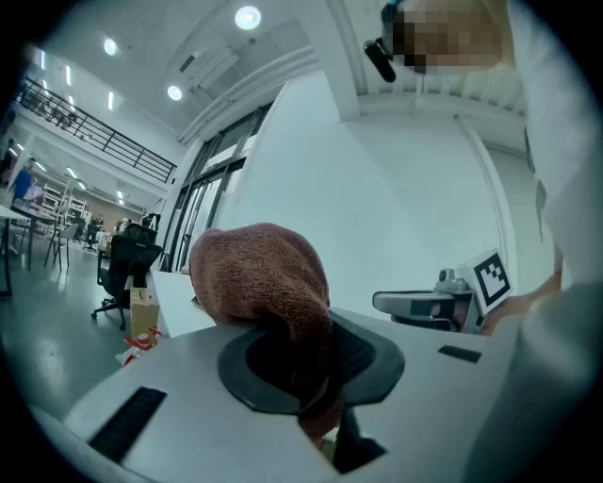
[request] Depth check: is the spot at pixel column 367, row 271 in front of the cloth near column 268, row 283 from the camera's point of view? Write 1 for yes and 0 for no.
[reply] 0
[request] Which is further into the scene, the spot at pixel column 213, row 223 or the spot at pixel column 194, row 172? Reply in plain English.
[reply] I'd go with the spot at pixel column 194, row 172.
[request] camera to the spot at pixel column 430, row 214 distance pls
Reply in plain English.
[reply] About 0.66 m from the camera.
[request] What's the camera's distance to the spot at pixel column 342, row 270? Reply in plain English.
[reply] The spot at pixel column 342, row 270 sits about 0.78 m away.
